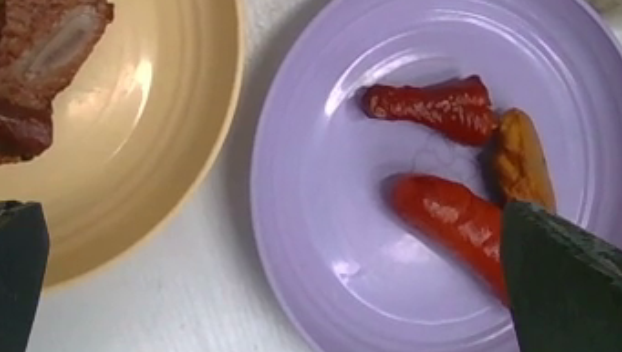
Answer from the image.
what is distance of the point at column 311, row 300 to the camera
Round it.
Approximately 34 centimeters.

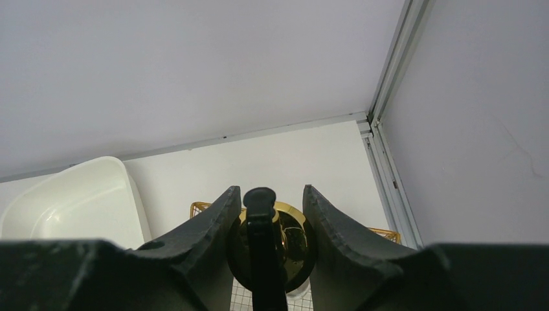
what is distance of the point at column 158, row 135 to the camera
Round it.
Approximately 64 centimeters.

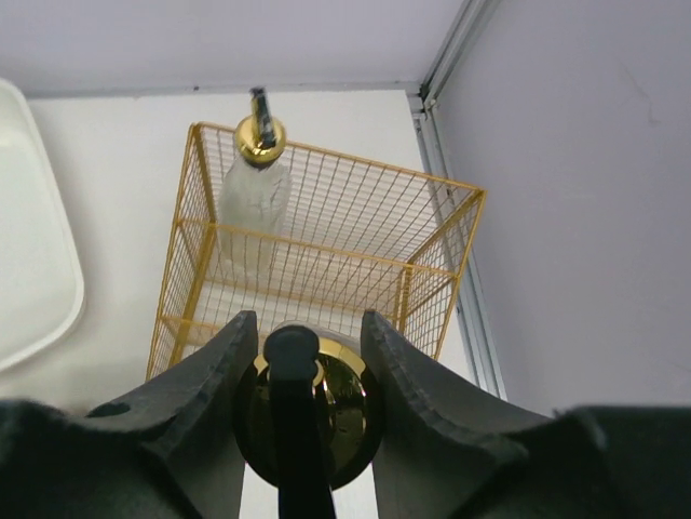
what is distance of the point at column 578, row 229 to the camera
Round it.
Approximately 50 centimeters.

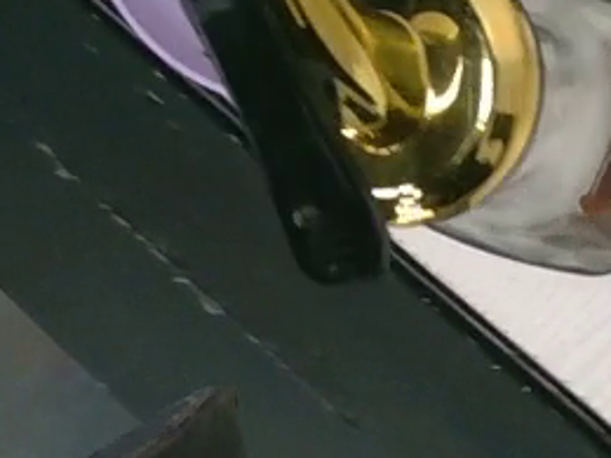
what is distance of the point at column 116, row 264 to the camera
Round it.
Approximately 47 centimeters.

